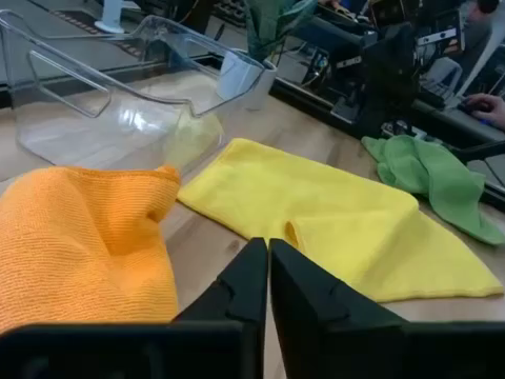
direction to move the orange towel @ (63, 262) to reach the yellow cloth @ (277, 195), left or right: right
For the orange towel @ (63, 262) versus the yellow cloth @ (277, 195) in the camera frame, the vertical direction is down.
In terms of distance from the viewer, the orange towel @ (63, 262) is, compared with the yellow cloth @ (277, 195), closer.
